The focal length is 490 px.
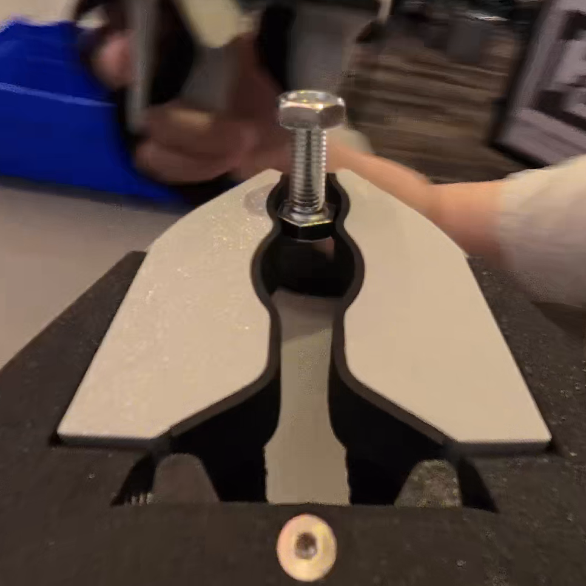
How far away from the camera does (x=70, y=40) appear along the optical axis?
0.569 meters

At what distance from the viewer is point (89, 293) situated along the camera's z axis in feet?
0.288

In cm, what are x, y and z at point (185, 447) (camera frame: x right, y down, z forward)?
(-1.4, 1.9, 7.0)

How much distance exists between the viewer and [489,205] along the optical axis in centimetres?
38.4

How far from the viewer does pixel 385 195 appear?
11.2 centimetres

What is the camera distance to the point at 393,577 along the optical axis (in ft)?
0.174

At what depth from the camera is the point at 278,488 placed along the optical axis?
1.086 feet

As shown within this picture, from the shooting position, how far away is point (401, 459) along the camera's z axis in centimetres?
7.4

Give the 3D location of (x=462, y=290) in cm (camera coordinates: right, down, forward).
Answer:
(3.1, -0.2, 8.8)

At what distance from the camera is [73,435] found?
0.226 feet

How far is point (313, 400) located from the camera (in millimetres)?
380
